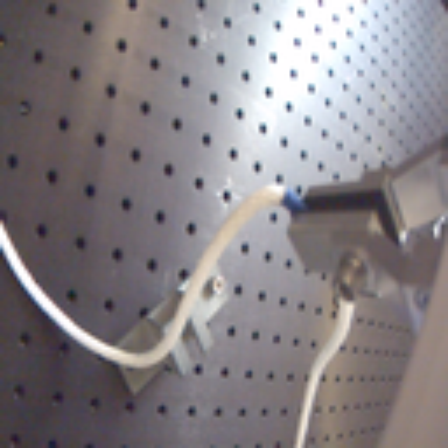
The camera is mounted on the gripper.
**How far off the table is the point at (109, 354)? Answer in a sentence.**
Its height is 2.0 centimeters.

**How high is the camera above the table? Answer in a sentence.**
It's 22.4 centimeters up.

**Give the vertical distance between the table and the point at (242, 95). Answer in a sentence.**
Its height is 0.0 centimeters.

